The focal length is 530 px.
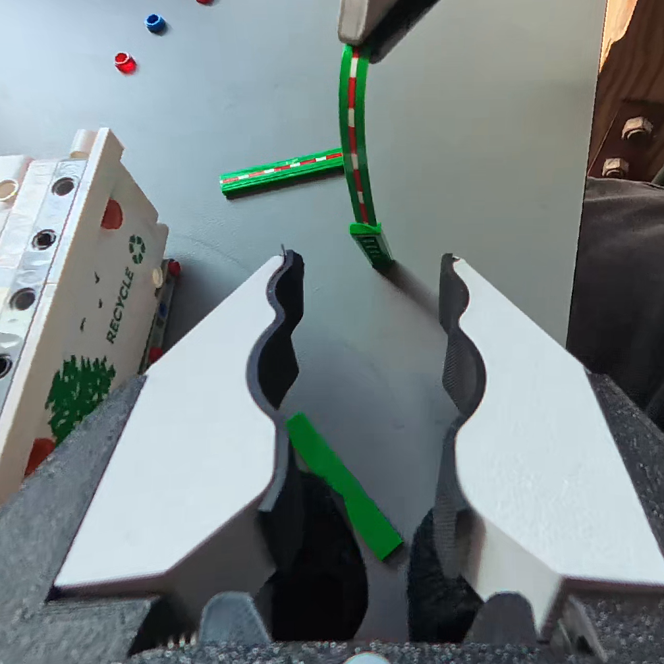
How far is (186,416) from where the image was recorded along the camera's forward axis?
88 millimetres

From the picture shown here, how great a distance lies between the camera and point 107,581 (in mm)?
66

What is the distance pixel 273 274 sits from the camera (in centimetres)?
12.4

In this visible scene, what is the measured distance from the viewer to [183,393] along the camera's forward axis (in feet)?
0.303

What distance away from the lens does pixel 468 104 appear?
0.635 ft

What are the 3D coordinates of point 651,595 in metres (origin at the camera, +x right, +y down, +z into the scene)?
(0.037, 0.031, 0.060)

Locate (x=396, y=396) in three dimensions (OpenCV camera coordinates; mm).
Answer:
(21, 20, 164)

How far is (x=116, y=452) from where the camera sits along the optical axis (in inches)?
3.24

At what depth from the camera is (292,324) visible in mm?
133

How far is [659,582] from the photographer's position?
60mm

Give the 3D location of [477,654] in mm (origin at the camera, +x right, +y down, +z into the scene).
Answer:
(15, 32, 52)

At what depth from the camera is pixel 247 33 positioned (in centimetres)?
22.3
